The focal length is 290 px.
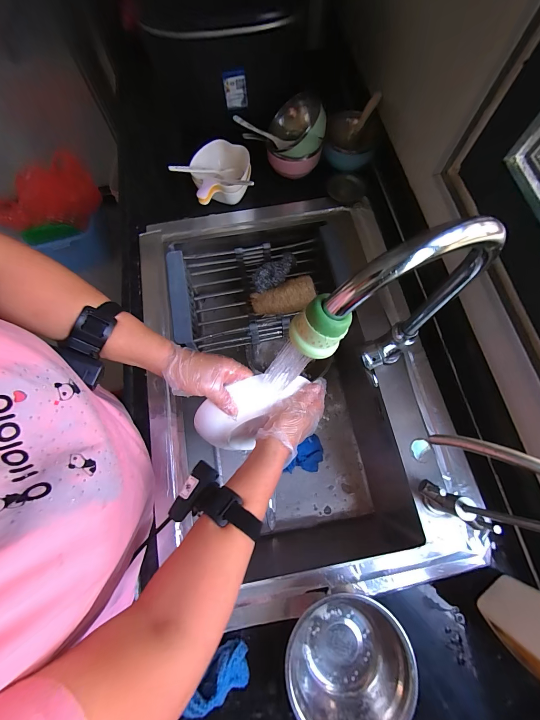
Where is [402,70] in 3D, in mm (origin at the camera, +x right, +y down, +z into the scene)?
(395, -861, 865)

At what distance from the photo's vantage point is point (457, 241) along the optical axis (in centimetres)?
21.0

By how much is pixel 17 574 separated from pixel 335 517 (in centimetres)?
60.2

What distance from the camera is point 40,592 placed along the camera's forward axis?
6.58 inches

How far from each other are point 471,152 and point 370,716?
79.8 centimetres

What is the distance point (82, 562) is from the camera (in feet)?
0.646

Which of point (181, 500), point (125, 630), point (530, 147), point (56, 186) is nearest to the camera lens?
point (125, 630)

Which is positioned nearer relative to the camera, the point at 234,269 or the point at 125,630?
the point at 125,630

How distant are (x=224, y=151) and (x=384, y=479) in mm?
841

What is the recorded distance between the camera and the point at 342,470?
2.188 feet

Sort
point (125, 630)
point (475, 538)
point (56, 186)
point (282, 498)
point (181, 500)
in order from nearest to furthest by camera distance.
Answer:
point (125, 630) < point (181, 500) < point (475, 538) < point (282, 498) < point (56, 186)

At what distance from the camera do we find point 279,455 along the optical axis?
0.372m

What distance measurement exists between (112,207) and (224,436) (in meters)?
1.446

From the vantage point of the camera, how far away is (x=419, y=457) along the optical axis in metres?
0.486

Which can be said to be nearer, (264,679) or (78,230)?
(264,679)

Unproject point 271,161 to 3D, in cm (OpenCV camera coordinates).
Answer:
(0.3, -43.1, 63.0)

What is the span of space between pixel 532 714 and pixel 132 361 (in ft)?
2.291

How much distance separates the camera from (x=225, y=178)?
639 mm

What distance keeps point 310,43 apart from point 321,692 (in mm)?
1326

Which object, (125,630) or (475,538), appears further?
(475,538)

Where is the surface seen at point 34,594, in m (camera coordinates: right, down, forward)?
(-0.134, 0.132, 0.164)

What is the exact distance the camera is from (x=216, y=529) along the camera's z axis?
30.2 centimetres

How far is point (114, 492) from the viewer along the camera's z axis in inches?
9.48
